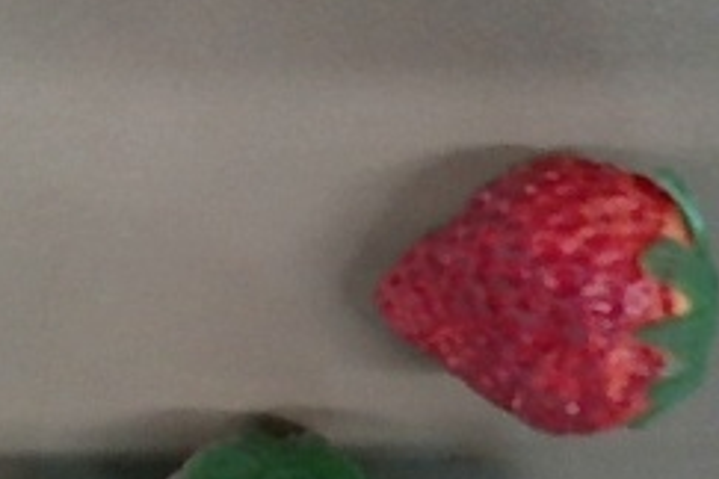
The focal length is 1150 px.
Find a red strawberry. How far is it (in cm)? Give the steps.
Pixel: (563, 294)
Edge pixels: (471, 385), (691, 202)
Span in the image = sqrt((691 - 471)**2 + (385 - 202)**2) = 286 px
Real span ~ 3.2 cm
Depth = focal length * real span / span in the image = 1150 * 3.2 / 286 = 12.9 cm
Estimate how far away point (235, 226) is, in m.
0.142
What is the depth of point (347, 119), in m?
0.139
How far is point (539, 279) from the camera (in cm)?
12.3
